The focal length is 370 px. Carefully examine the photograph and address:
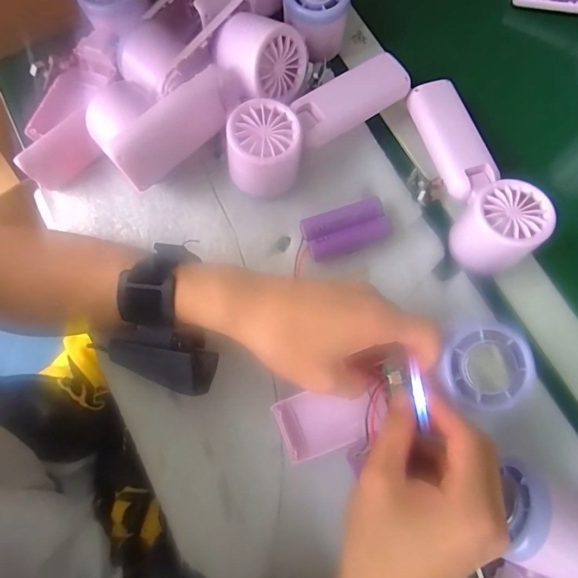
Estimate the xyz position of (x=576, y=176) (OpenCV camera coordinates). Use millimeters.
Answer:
(289, -113, 372)

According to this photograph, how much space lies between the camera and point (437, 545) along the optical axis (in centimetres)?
18.0

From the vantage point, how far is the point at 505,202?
0.863 ft

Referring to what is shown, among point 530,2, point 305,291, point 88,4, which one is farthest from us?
point 530,2

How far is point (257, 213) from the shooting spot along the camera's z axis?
12.04 inches

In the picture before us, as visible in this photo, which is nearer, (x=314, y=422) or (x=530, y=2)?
(x=314, y=422)

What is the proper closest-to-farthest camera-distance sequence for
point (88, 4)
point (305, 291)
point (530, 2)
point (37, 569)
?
point (305, 291) → point (37, 569) → point (88, 4) → point (530, 2)

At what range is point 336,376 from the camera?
0.705 ft

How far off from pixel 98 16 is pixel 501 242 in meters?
0.364

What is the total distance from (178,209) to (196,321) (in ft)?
0.427

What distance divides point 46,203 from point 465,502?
36.8 centimetres

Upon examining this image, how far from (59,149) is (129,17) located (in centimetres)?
12.5

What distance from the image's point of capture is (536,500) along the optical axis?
21.2cm

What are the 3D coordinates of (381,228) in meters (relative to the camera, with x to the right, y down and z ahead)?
(0.073, -0.048, 0.292)

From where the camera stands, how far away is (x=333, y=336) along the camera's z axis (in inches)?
8.23

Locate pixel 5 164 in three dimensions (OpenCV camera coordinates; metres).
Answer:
(-0.523, -0.229, 0.683)

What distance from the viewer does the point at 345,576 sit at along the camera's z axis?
19.3 cm

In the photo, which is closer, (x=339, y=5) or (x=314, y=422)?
(x=314, y=422)

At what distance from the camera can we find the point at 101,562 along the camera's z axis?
11.57 inches

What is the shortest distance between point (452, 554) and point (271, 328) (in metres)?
0.141

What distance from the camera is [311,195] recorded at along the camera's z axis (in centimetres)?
31.0

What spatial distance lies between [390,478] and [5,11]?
46.7 centimetres

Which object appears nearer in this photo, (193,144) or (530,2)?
(193,144)
